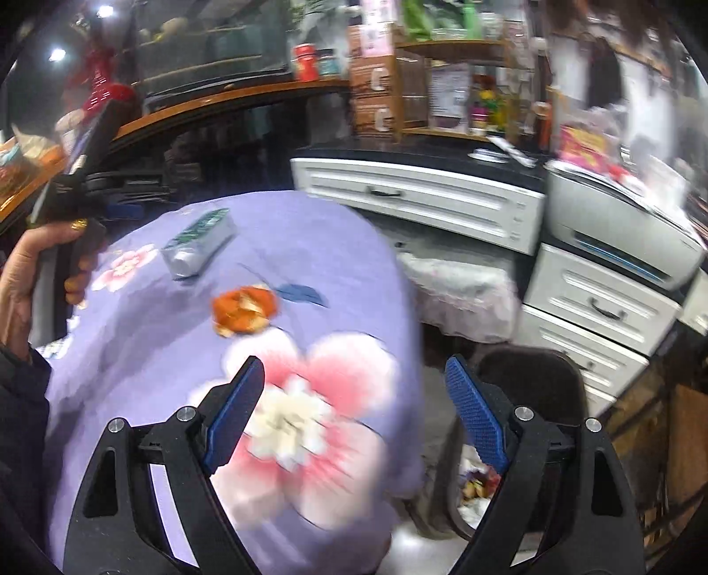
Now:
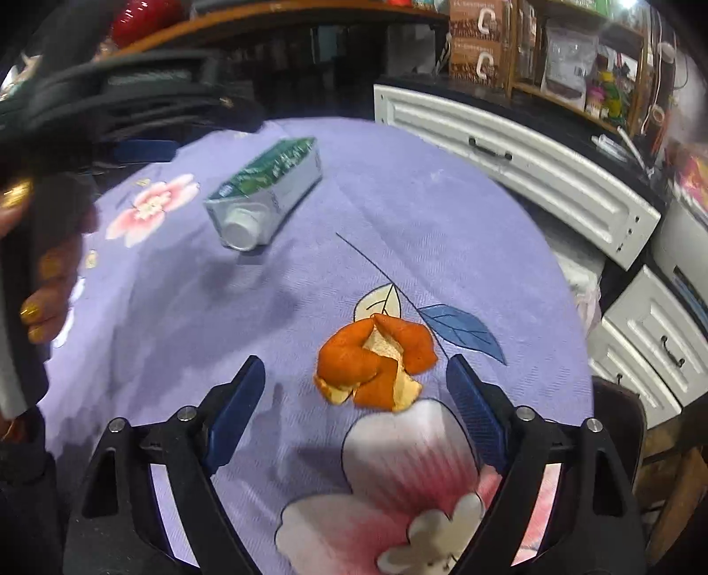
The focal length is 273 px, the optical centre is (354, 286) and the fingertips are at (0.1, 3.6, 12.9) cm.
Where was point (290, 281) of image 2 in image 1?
[212, 294]
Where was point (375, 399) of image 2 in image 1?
[242, 328]
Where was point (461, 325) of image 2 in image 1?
[301, 292]
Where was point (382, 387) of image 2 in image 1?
[246, 322]
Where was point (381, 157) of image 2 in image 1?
[275, 214]
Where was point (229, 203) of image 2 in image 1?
[175, 249]
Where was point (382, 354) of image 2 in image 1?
[249, 309]
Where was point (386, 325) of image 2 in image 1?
[248, 292]
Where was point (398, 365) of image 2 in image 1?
[256, 313]
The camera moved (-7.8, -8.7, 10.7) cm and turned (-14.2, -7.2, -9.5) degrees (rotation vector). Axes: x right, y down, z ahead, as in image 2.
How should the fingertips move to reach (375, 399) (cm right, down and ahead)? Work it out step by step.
Same point in image 1: (242, 328)
Lens distortion: small
Corrected for the turn = (242, 328) rotated by (14.2, 7.2, 9.5) degrees = (281, 244)
Shift in y = 244 - 399 = -155 px
Pixels from centre = 244 - 286 = -42 px
Depth = (focal length · move down - pixels from centre · move ahead) / shift = (273 · (-8.7) - (-42) · 10.7) / (-155) = (-2375.1 - (-449.4)) / (-155) = -1925.7 / (-155) = 12.4 cm
Right of the camera ≈ 1.1 cm
Down from the camera ≈ 5.5 cm
Offset = (right, down, depth) - fingertips = (1.1, 5.5, 12.4) - (0.1, 3.6, 12.9) = (1.0, 1.9, -0.5) cm
Would closing now pinch that exact spot? maybe
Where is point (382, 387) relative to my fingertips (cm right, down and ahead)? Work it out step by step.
Same point in image 1: (246, 322)
Lens distortion: small
Corrected for the turn = (246, 322) rotated by (14.2, 7.2, 9.5) degrees = (285, 239)
Shift in y = 239 - 387 = -148 px
Pixels from centre = 239 - 286 = -47 px
Depth = (focal length · move down - pixels from centre · move ahead) / shift = (273 · (-8.7) - (-47) · 10.7) / (-148) = (-2375.1 - (-502.9)) / (-148) = -1872.2 / (-148) = 12.7 cm
Right of the camera ≈ 1.4 cm
Down from the camera ≈ 5.0 cm
Offset = (right, down, depth) - fingertips = (1.4, 5.0, 12.7) - (0.1, 3.6, 12.9) = (1.3, 1.4, -0.2) cm
Would closing now pinch that exact spot? maybe
